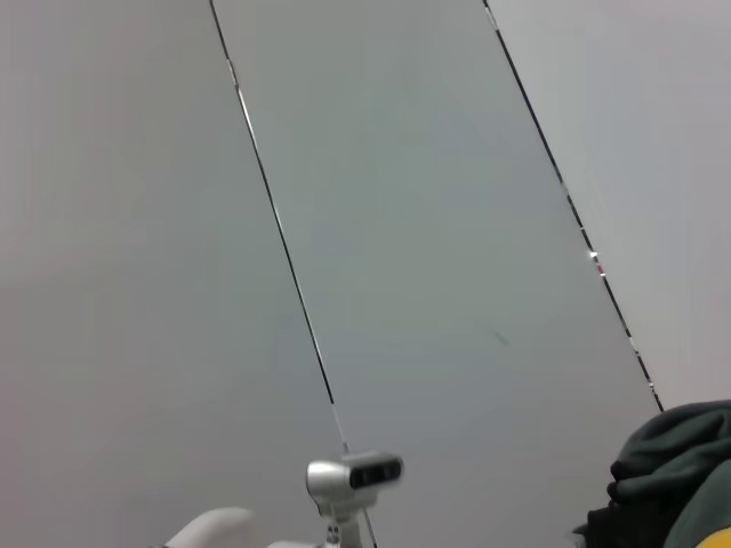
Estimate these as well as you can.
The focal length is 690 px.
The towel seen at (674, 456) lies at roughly 61.1cm from the camera.
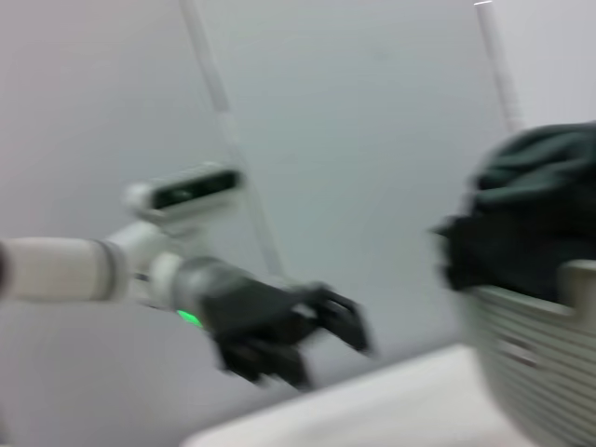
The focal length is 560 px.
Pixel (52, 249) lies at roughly 45.2cm from the camera.
